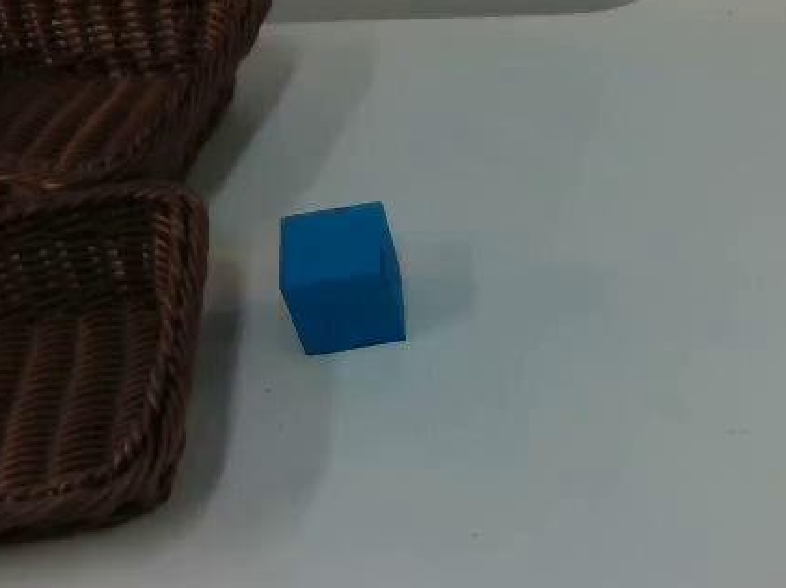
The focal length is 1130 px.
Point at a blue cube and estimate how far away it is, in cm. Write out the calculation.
Pixel: (345, 278)
Edge pixels: (329, 210), (352, 348)
Size in the image = √((352 - 329)² + (348 - 210)²) = 140 px
Real size ≈ 6.7 cm
Distance from the camera = focal length × real size / size in the image = 1130 × 6.7 / 140 = 54.1 cm
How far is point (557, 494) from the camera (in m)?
0.49
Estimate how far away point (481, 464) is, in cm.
50.5
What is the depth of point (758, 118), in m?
0.65
